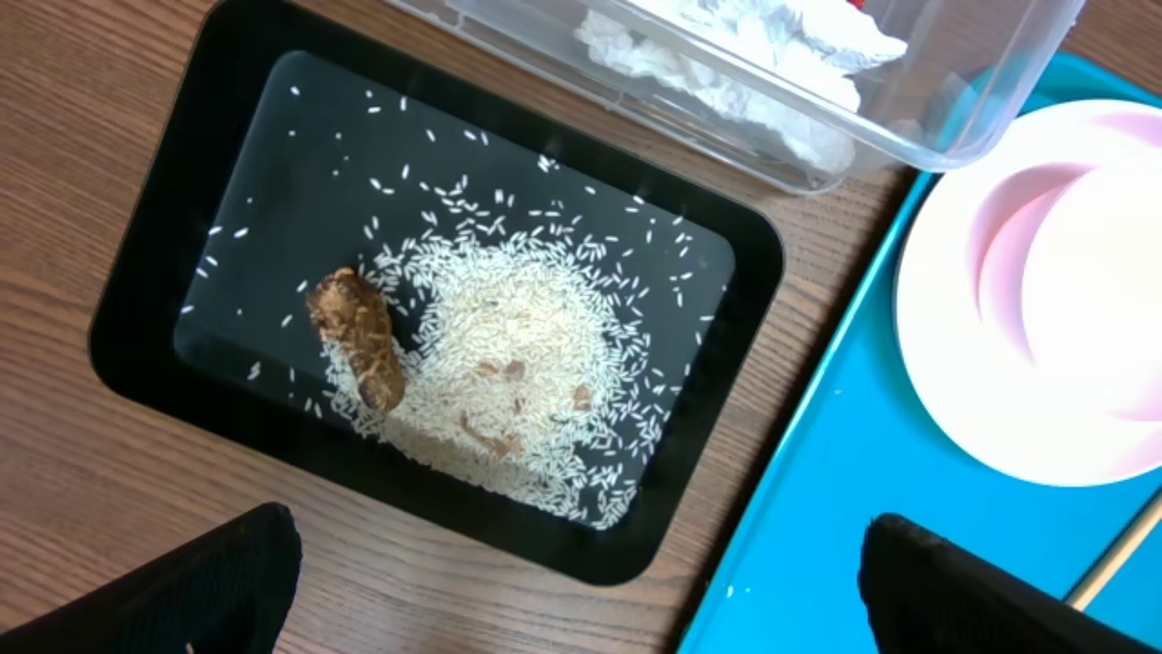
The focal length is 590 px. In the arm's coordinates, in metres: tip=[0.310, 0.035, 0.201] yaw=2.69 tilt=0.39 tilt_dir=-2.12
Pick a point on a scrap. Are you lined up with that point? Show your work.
Scrap: at (360, 336)
Spot straight below the gripper: (564, 368)
Gap right in the picture ≈ -0.093 m
Gap up in the picture ≈ 0.017 m
Picture right, in the arm's axes = (cos(yaw), sin(yaw)) = (cos(2.69), sin(2.69)) = (-0.900, 0.436)
Picture up, in the arm's axes = (-sin(yaw), cos(yaw)) = (-0.436, -0.900)
Move = gap right · picture right + gap up · picture up = -0.093 · (-0.900, 0.436) + 0.017 · (-0.436, -0.900) = (0.076, -0.056) m
Target = tip + move = (0.310, 0.035) + (0.076, -0.056) = (0.386, -0.021) m
Length of the move = √(0.076² + (-0.056)²) = 0.094 m
Lined up (within 0.02 m)? 0.094 ≥ 0.02, so no
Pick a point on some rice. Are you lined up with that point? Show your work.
Rice: at (518, 366)
Spot straight below the gripper: (564, 368)
Gap right in the picture ≈ -0.023 m
Gap up in the picture ≈ 0.001 m
Picture right, in the arm's axes = (cos(yaw), sin(yaw)) = (cos(2.69), sin(2.69)) = (-0.900, 0.436)
Picture up, in the arm's axes = (-sin(yaw), cos(yaw)) = (-0.436, -0.900)
Move = gap right · picture right + gap up · picture up = -0.023 · (-0.900, 0.436) + 0.001 · (-0.436, -0.900) = (0.020, -0.011) m
Target = tip + move = (0.310, 0.035) + (0.020, -0.011) = (0.330, 0.024) m
Length of the move = √(0.020² + (-0.011)²) = 0.023 m
Lined up (within 0.02 m)? 0.023 ≥ 0.02, so no
